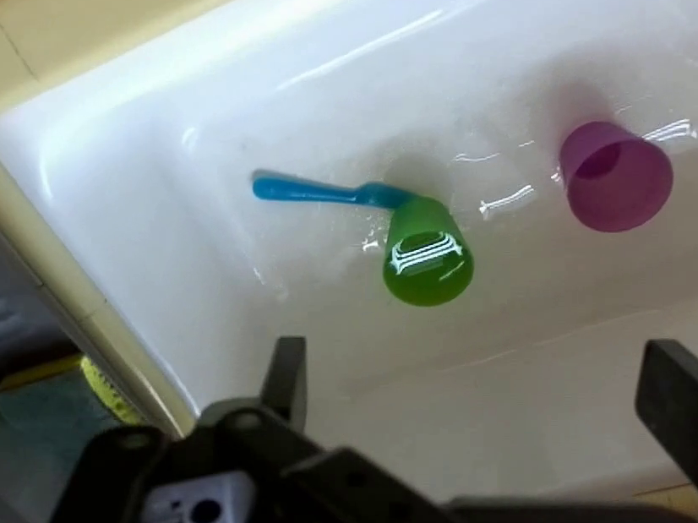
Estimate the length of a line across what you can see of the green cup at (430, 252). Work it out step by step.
Actual size ≈ 9.4 cm
Edge pixels: (424, 306), (436, 201)
Size in pixels = √((436 - 424)² + (306 - 201)²) = 106 px
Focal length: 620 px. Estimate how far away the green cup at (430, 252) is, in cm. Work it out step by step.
Distance = focal length · actual size / size in pixels = 620 · 9.4 / 106 = 55.0 cm
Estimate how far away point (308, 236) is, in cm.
59.8
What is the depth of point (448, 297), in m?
0.526
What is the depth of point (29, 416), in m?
0.411
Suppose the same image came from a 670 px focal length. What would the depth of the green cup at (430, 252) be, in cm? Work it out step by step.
Distance = focal length · actual size / size in pixels = 670 · 9.4 / 106 = 59.4 cm
